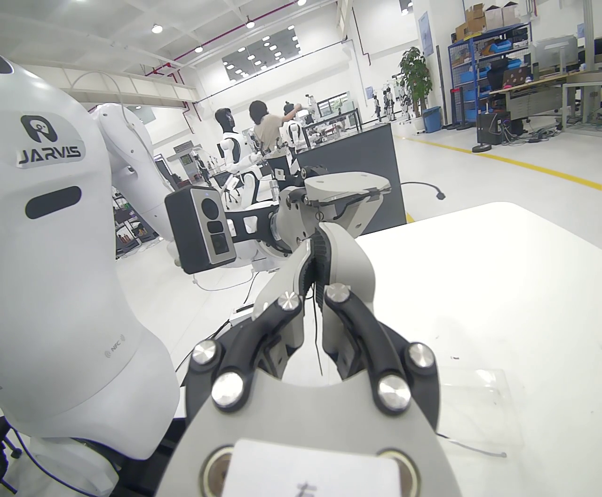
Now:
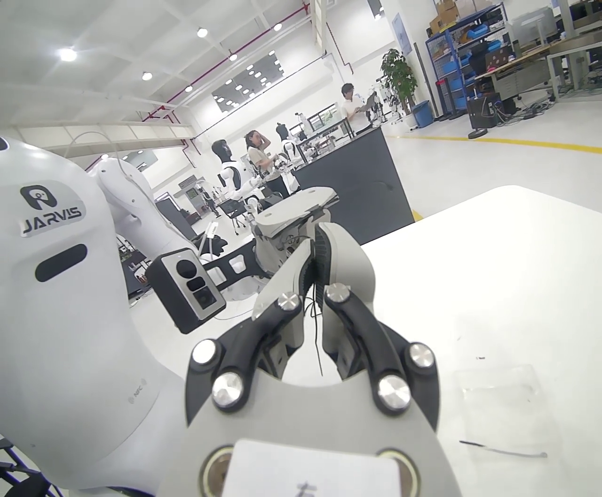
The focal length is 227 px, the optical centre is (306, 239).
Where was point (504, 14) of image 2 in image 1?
[530, 35]
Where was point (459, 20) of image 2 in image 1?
[485, 31]
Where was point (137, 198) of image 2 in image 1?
[136, 150]
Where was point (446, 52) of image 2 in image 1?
[466, 61]
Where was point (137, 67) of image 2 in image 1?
[149, 18]
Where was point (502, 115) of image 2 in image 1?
[508, 134]
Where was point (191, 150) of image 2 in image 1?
[192, 114]
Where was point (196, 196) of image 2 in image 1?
[190, 164]
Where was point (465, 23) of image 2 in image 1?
[490, 35]
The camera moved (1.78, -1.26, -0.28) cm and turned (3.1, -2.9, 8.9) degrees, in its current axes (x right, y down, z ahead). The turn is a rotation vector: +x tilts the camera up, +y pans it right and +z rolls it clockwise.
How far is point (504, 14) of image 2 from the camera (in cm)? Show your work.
Same point in image 1: (530, 35)
Lens distortion: too large to triangulate
Estimated depth: about 329.2 cm
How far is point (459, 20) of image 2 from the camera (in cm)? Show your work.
Same point in image 1: (485, 31)
Lens distortion: too large to triangulate
Estimated depth: about 350.4 cm
